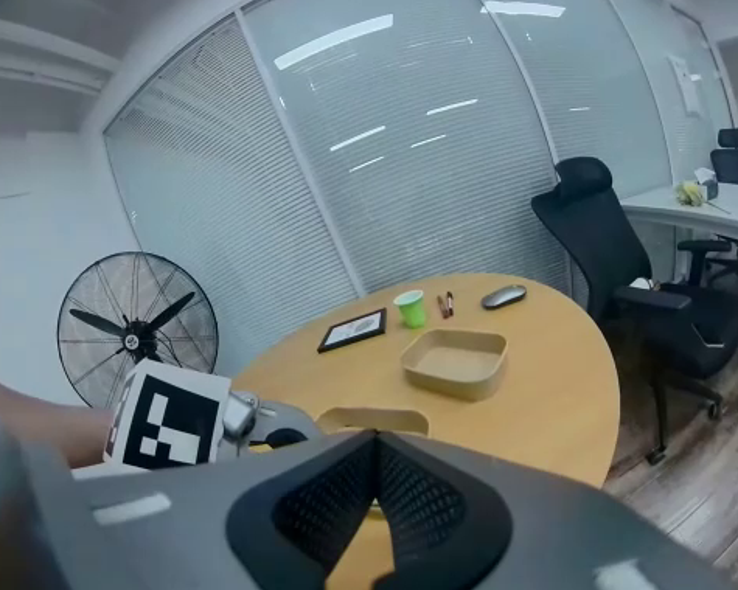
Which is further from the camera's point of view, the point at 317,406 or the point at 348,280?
the point at 348,280

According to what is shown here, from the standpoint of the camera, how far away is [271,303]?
1.143 metres

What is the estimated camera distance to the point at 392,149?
0.930m

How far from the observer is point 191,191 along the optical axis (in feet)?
3.252

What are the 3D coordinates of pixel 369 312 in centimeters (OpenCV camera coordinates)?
(0.0, 5.9, 77.0)

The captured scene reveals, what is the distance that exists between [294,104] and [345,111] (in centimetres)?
23.3

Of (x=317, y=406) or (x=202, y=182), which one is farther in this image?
(x=202, y=182)

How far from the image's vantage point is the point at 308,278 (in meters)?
1.103

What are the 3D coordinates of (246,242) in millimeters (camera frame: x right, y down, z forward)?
(-589, -257, 1060)

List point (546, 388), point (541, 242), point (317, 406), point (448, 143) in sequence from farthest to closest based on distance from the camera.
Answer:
1. point (541, 242)
2. point (448, 143)
3. point (317, 406)
4. point (546, 388)

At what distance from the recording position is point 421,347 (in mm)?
431

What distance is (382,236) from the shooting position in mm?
1041

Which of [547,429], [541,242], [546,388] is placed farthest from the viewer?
[541,242]

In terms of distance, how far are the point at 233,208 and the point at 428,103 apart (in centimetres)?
99.1

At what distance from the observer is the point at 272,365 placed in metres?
0.702

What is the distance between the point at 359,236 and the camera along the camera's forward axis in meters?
1.045

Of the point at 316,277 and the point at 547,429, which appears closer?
the point at 547,429

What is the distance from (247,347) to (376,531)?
1257 millimetres

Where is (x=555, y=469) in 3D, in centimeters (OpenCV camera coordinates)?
(18.7, 17.1, 15.8)

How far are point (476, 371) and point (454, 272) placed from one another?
79.8 cm

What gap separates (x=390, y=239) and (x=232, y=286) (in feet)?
2.719

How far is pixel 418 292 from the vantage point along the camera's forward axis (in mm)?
568

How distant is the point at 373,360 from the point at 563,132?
135.9 centimetres
